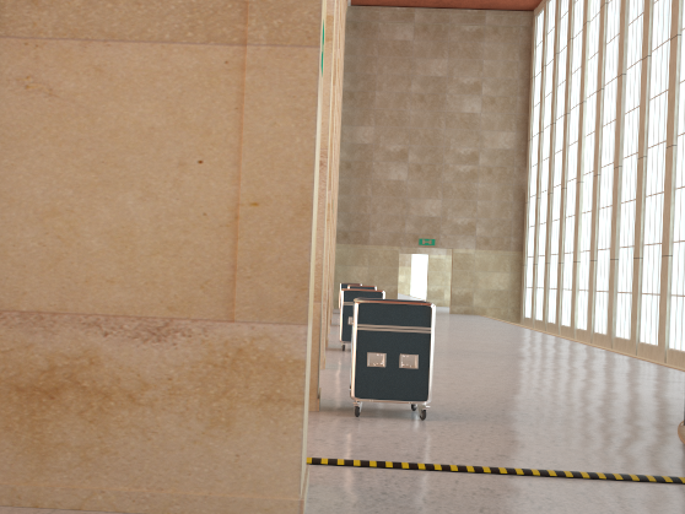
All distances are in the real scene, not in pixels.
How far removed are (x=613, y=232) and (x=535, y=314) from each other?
16.4m

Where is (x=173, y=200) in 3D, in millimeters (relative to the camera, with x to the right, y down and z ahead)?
(-1264, -423, 8079)

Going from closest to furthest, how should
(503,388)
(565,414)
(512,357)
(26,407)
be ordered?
1. (26,407)
2. (565,414)
3. (503,388)
4. (512,357)

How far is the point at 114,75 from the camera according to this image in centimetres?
810

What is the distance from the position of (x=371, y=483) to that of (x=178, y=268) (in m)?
2.89

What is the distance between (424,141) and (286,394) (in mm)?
54873

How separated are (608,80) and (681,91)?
32.4 ft

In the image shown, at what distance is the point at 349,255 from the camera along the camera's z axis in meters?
62.0

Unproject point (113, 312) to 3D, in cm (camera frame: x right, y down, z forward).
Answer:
(-172, 41, 807)

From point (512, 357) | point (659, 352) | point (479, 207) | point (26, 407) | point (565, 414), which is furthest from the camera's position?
point (479, 207)

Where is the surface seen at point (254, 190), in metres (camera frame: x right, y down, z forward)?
(-0.65, -0.49, 8.05)

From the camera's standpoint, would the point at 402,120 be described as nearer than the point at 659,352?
No

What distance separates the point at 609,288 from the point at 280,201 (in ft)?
117

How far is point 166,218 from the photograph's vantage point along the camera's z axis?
26.5 ft

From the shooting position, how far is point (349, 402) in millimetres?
15764

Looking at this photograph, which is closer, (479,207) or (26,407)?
(26,407)

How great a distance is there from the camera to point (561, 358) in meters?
27.8

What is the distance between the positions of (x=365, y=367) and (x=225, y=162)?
6.57m

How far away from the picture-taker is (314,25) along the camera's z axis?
8082 millimetres

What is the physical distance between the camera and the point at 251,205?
8.06 meters

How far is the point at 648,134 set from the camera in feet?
125

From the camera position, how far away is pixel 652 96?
38.0 metres

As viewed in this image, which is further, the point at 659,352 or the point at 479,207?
the point at 479,207
